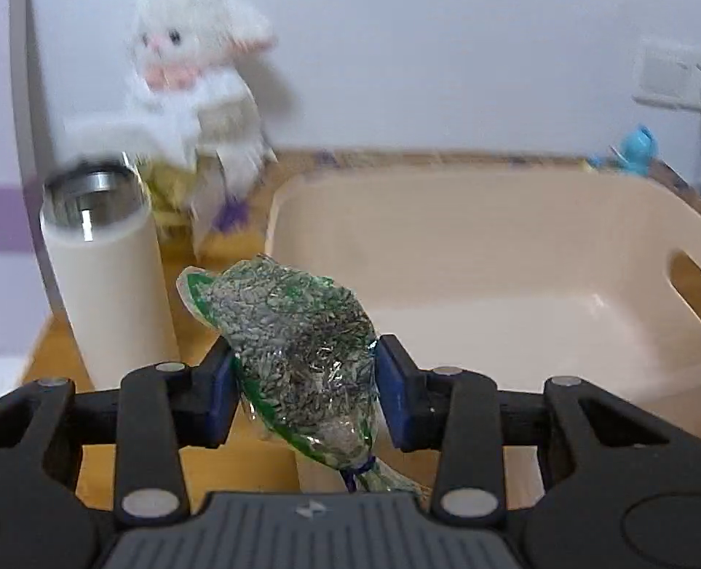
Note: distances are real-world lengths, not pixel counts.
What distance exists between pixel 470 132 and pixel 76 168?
50.9 cm

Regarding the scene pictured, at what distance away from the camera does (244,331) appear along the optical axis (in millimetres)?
134

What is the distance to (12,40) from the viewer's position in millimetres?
466

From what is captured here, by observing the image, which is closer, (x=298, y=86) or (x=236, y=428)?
(x=236, y=428)

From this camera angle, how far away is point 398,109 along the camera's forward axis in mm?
629

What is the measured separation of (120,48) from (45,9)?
110mm

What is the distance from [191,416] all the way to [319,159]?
1.828 ft

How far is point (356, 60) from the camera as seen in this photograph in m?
0.587

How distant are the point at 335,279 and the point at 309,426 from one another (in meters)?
0.264

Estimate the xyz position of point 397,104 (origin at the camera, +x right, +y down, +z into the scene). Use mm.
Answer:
(59, -214, 625)

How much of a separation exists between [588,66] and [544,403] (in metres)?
0.648

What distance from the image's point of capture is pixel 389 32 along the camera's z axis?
0.569 meters

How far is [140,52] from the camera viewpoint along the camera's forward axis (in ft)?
1.512

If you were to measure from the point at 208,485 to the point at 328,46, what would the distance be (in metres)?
0.482

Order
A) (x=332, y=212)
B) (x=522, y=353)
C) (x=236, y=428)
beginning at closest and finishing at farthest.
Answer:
(x=236, y=428)
(x=332, y=212)
(x=522, y=353)

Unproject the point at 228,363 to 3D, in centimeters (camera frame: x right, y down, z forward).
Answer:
(-2.8, 1.9, 12.3)

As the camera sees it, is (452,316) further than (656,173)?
No

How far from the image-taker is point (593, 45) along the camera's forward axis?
0.590 meters

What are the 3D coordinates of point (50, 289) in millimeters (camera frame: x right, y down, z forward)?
(-372, 16, 606)

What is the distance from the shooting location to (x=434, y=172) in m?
0.355

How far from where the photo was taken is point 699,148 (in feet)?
2.266

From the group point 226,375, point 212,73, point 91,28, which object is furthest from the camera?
point 91,28

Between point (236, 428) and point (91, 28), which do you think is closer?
point (236, 428)
